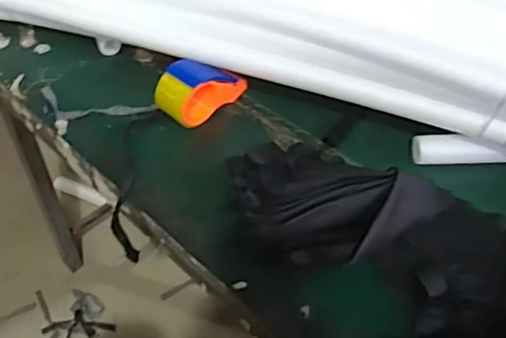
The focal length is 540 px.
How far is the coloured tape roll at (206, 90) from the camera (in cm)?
93.3
